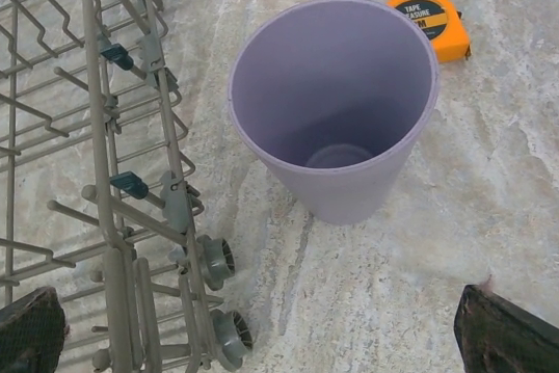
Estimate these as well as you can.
If the gripper and the lavender cup were listed in the camera's left-to-right order, would the lavender cup come first?
no
From the camera's view, which of right or left makes the statement 'the lavender cup lies to the ___ of the orange tape measure' untrue?
right
In a coordinate system for this image where y increases upward, would the lavender cup get a higher y value than the orange tape measure?
no
